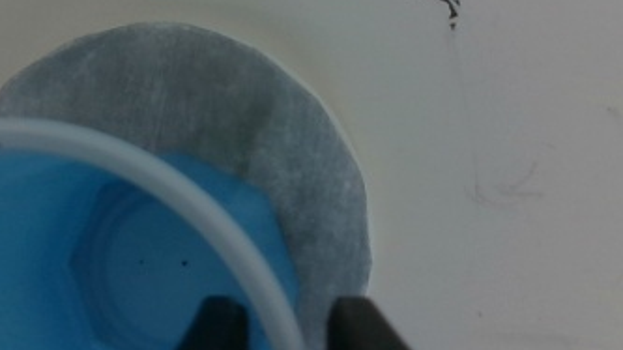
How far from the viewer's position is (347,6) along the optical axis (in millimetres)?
167

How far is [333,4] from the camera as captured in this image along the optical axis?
0.548 ft

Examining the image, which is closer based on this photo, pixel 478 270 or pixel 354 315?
pixel 354 315

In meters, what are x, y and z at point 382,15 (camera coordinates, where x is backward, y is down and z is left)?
(-0.167, -0.031, -0.014)

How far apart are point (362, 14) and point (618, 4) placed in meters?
0.047

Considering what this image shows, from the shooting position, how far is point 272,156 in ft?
0.549

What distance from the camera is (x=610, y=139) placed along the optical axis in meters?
0.166

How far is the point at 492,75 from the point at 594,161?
25 millimetres

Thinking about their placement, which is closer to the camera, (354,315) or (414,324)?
(354,315)

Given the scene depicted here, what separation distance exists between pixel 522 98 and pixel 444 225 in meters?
0.029

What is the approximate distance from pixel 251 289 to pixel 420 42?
2.28 inches

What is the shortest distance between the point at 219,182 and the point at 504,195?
5.5 centimetres

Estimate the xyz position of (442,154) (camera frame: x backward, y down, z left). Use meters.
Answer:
(-0.169, -0.004, -0.026)

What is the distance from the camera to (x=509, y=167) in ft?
0.553

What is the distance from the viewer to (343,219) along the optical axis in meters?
0.168

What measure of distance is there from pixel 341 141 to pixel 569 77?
0.044 meters

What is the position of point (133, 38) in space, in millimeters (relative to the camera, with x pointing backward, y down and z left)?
(-169, -28, 36)

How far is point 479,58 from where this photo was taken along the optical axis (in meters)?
0.167

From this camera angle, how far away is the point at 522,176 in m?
0.168

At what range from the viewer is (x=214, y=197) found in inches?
6.57
